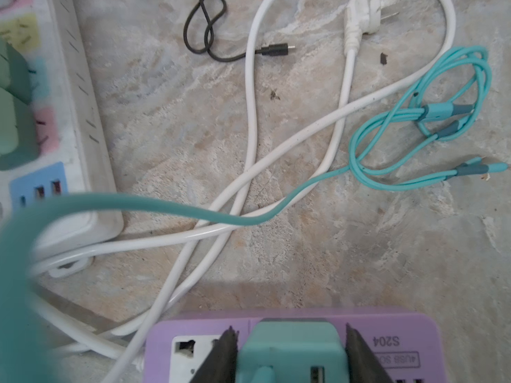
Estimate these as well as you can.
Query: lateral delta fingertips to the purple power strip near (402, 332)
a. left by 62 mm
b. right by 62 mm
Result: b
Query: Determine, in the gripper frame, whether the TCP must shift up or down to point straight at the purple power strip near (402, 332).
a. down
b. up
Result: a
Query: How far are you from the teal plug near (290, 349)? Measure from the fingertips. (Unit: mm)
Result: 14 mm
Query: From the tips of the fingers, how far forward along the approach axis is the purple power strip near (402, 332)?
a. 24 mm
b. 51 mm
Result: a
